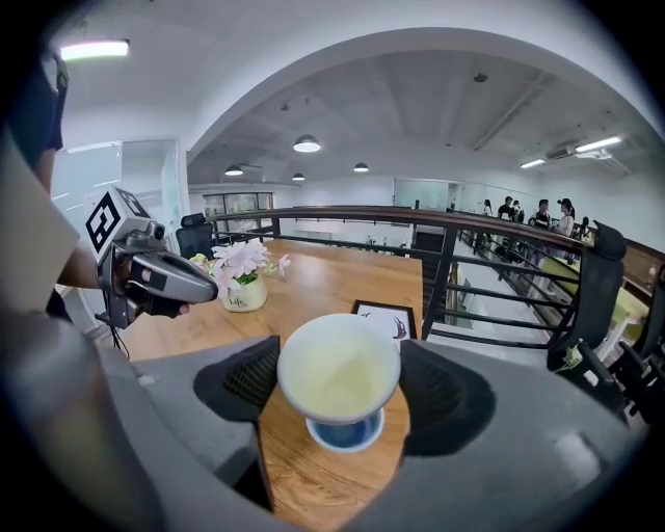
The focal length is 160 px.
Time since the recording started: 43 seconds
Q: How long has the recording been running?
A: 43 seconds
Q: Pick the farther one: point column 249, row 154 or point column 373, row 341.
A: Point column 249, row 154.
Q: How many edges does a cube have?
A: A cube has twelve edges.
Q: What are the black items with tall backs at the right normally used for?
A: Sitting on
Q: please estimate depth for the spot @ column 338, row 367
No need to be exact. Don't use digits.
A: Eight centimetres.
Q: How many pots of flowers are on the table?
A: One
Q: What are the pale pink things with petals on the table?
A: Flowers
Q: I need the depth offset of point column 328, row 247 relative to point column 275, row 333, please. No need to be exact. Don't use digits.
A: Fifty-nine centimetres.
